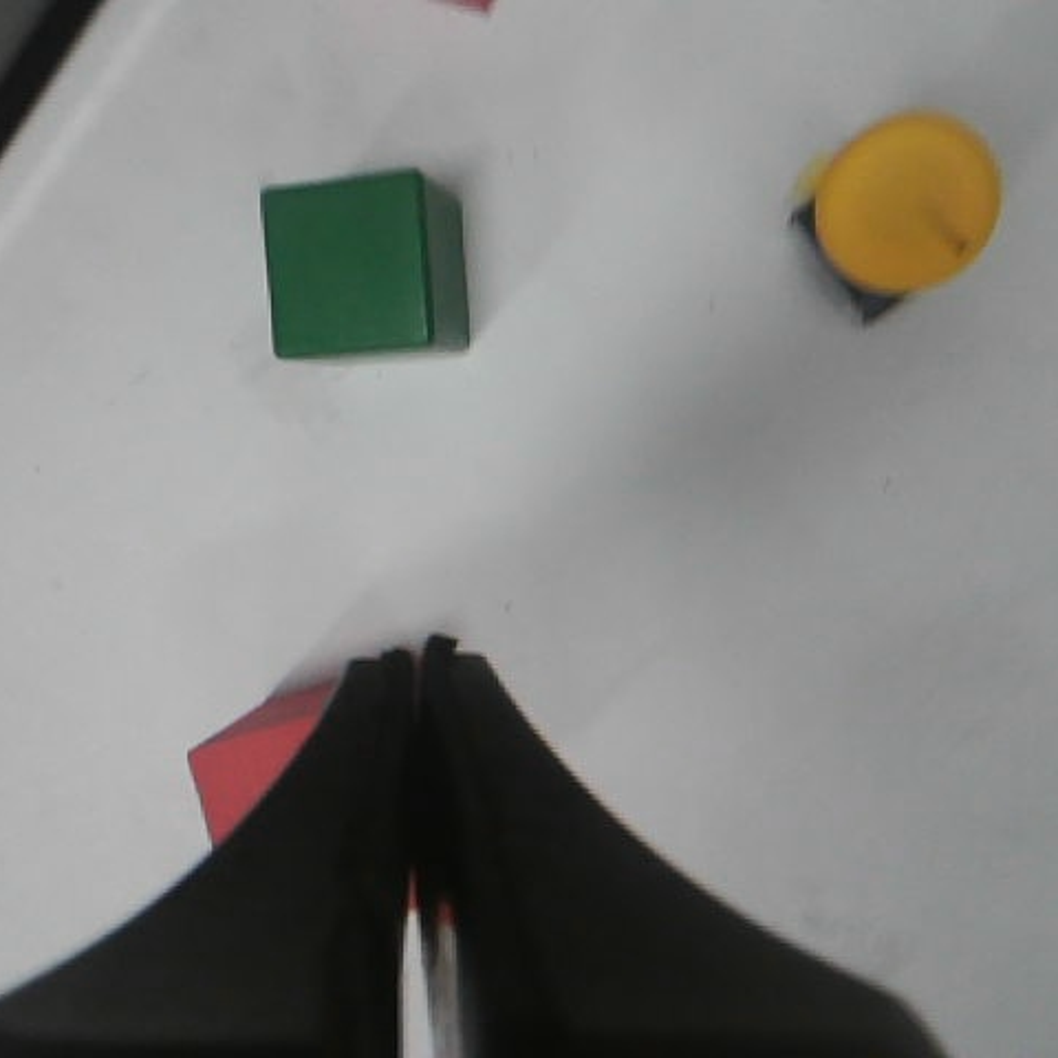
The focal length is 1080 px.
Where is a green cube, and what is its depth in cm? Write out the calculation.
Pixel: (362, 265)
Opposite edges: (359, 175), (372, 356)
Size in pixels = sqrt((372 - 359)**2 + (356 - 175)**2) = 181 px
Physical size ~ 4.4 cm
Distance from the camera = focal length * physical size / size in pixels = 1080 * 4.4 / 181 = 26.3 cm
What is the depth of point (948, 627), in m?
0.285
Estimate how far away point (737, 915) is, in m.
0.068
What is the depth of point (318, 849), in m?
0.076
